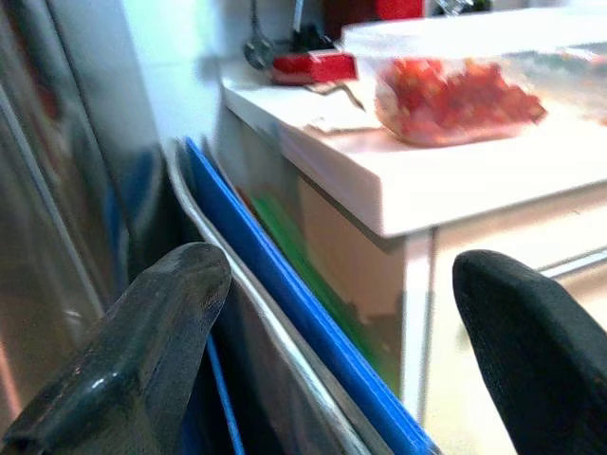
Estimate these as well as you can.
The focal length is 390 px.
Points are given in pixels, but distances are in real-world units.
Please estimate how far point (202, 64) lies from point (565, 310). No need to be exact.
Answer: 747 mm
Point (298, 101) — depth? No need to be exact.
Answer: 448 mm
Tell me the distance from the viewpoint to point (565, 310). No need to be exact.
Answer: 66 mm
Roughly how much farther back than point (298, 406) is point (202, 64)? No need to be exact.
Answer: 504 mm
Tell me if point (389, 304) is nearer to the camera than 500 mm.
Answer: yes
